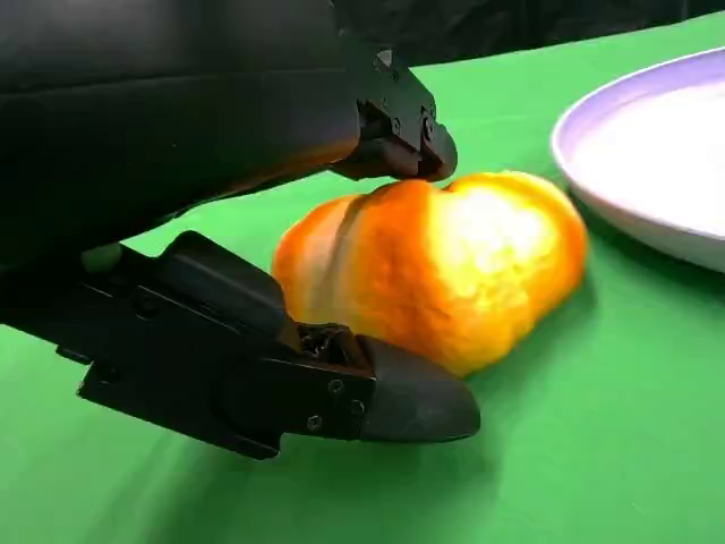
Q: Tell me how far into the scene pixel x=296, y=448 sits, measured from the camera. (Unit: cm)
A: approximately 12.5 centimeters
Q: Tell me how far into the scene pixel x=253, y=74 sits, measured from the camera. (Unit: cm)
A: approximately 6.9 centimeters
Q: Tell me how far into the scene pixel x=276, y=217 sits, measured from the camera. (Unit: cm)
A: approximately 26.8 centimeters
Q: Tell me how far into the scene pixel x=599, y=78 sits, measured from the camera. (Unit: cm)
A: approximately 32.8 centimeters
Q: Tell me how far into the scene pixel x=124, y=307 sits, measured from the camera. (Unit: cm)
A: approximately 7.3 centimeters
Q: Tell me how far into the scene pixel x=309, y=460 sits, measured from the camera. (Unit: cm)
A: approximately 12.1 centimeters
